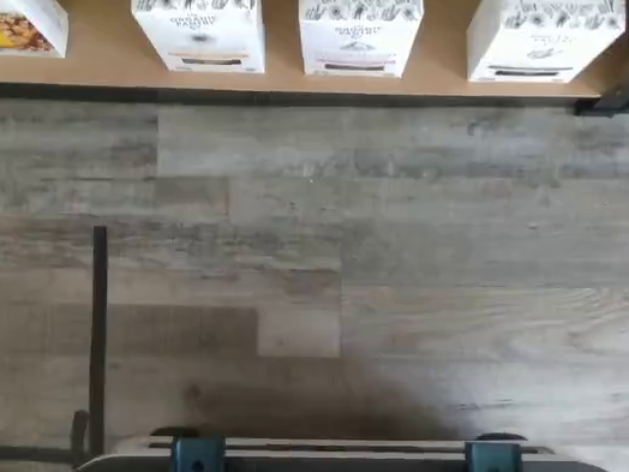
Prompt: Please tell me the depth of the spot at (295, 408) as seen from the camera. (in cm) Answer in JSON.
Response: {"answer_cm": 92.3}

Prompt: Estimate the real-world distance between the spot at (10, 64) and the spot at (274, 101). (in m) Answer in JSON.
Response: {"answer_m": 0.334}

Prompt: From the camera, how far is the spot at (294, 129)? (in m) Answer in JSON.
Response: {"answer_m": 0.965}

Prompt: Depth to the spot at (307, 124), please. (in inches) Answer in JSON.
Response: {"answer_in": 38.0}

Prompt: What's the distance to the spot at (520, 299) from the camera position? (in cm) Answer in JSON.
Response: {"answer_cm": 93.4}

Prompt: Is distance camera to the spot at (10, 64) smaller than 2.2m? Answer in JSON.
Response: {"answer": true}

